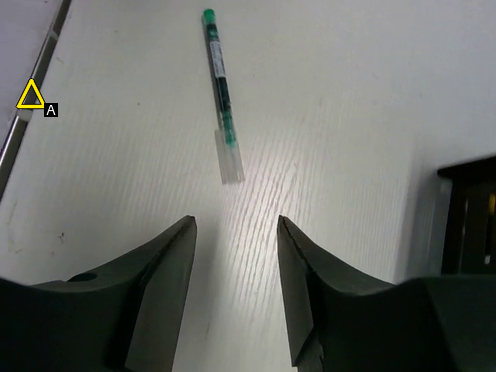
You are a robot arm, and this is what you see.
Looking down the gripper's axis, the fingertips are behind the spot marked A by 10.6 centimeters.
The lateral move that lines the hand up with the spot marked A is 14.9 centimeters to the left.
